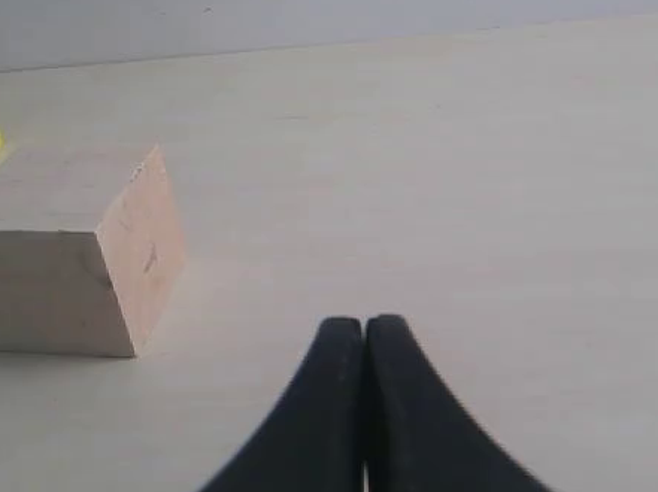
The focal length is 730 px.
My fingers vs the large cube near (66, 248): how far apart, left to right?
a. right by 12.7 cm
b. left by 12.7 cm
b

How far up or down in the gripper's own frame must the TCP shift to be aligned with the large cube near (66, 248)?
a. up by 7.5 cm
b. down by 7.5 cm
b

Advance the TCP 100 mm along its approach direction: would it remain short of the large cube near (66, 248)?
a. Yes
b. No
a

